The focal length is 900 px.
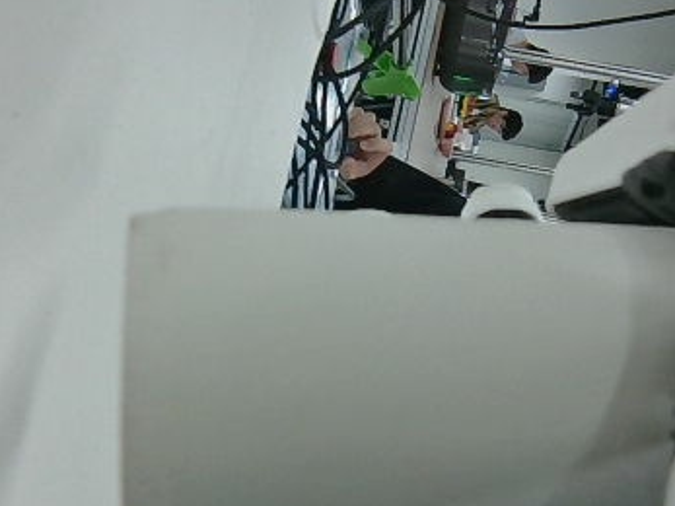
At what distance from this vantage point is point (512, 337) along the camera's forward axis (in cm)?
10.6

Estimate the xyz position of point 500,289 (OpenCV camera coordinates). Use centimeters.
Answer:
(2.0, 0.4, 10.9)

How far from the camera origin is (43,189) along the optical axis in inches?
10.24

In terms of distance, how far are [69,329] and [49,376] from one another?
16 mm

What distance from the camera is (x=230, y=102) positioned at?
421 mm

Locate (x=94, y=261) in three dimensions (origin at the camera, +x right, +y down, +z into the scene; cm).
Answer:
(-7.9, 0.3, 30.1)

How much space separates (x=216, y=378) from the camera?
0.105m

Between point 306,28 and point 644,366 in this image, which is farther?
point 306,28

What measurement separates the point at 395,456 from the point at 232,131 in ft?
1.126

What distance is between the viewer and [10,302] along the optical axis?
9.93 inches

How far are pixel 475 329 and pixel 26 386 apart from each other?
0.647 feet

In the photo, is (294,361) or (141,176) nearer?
(294,361)

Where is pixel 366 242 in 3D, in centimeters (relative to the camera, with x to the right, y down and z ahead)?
(0.4, -0.1, 11.5)

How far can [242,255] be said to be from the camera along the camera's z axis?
0.370ft

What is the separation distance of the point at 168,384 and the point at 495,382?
3.8cm

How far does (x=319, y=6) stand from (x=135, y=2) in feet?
0.933

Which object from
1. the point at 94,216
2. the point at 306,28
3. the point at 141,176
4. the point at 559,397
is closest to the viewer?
the point at 559,397

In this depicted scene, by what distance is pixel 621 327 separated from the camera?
10.6 cm

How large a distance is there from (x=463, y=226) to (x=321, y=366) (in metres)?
0.029

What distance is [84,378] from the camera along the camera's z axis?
310mm

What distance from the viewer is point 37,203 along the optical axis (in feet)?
0.845

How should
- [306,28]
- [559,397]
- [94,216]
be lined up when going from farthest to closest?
[306,28], [94,216], [559,397]

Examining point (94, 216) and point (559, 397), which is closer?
point (559, 397)
